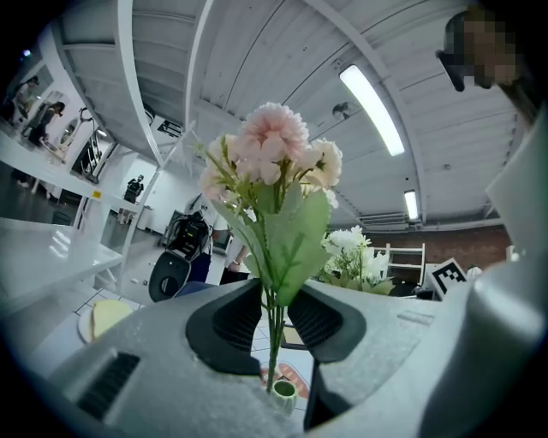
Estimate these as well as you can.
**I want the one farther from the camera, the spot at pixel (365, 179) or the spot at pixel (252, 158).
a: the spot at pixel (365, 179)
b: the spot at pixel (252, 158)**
a

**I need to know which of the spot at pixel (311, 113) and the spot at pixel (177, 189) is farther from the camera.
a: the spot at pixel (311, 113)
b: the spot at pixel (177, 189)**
b

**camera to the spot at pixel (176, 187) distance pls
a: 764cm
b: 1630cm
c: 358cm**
c

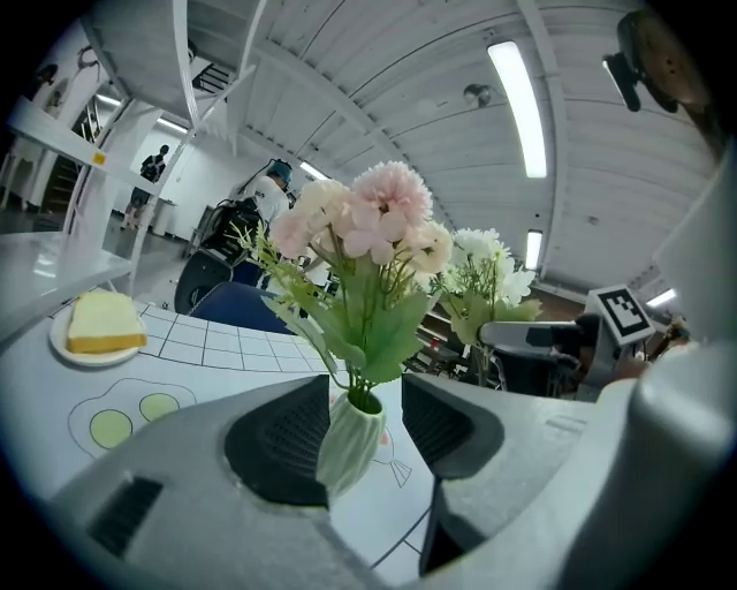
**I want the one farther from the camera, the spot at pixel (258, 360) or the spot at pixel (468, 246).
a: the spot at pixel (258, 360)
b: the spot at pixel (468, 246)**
a

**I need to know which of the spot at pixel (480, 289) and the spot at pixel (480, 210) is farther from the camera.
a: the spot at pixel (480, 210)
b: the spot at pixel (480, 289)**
a

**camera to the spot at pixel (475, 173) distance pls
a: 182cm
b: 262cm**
a

